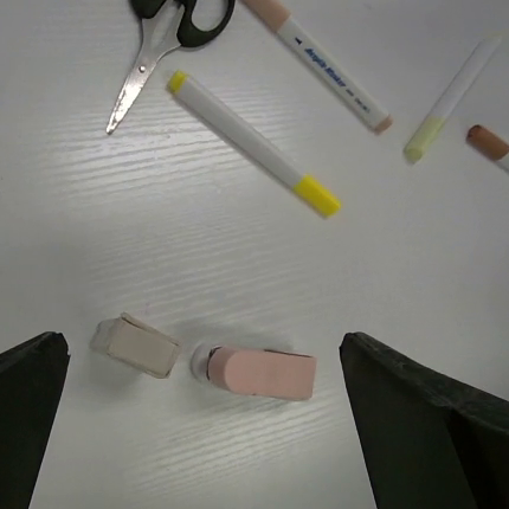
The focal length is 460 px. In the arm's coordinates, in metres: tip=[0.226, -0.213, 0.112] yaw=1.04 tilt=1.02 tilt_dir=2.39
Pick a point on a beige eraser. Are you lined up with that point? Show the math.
Beige eraser: pixel (124, 337)
Going straight down, the gripper lands at: (167, 339)
Gap right in the image ≈ -0.018 m
Gap up in the image ≈ 0.001 m
Image right, in the arm's axes = (cos(yaw), sin(yaw)) = (cos(1.04), sin(1.04)) = (0.506, 0.862)
Image up, in the arm's axes = (-sin(yaw), cos(yaw)) = (-0.862, 0.506)
Move = gap right · image right + gap up · image up = -0.018 · (0.506, 0.862) + 0.001 · (-0.862, 0.506) = (-0.010, -0.015) m
Target = tip + move = (0.226, -0.213) + (-0.010, -0.015) = (0.216, -0.228) m
Length of the move = √((-0.010)² + (-0.015)²) = 0.018 m
Lined up (within 0.02 m)? 0.018 < 0.02, so yes
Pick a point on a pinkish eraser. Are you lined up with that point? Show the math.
Pinkish eraser: pixel (243, 372)
Going straight down, the gripper lands at: (167, 339)
Gap right in the image ≈ 0.040 m
Gap up in the image ≈ -0.016 m
Image right, in the arm's axes = (cos(yaw), sin(yaw)) = (cos(1.04), sin(1.04)) = (0.506, 0.862)
Image up, in the arm's axes = (-sin(yaw), cos(yaw)) = (-0.862, 0.506)
Move = gap right · image right + gap up · image up = 0.040 · (0.506, 0.862) + (-0.016) · (-0.862, 0.506) = (0.034, 0.026) m
Target = tip + move = (0.226, -0.213) + (0.034, 0.026) = (0.260, -0.187) m
Length of the move = √(0.034² + 0.026²) = 0.043 m
Lined up (within 0.02 m)? 0.043 ≥ 0.02, so no
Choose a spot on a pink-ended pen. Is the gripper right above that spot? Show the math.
Pink-ended pen: pixel (353, 94)
Going straight down, the gripper lands at: (167, 339)
Gap right in the image ≈ 0.125 m
Gap up in the image ≈ 0.150 m
Image right, in the arm's axes = (cos(yaw), sin(yaw)) = (cos(1.04), sin(1.04)) = (0.506, 0.862)
Image up, in the arm's axes = (-sin(yaw), cos(yaw)) = (-0.862, 0.506)
Move = gap right · image right + gap up · image up = 0.125 · (0.506, 0.862) + 0.150 · (-0.862, 0.506) = (-0.066, 0.184) m
Target = tip + move = (0.226, -0.213) + (-0.066, 0.184) = (0.160, -0.029) m
Length of the move = √((-0.066)² + 0.184²) = 0.195 m
Lined up (within 0.02 m)? 0.195 ≥ 0.02, so no
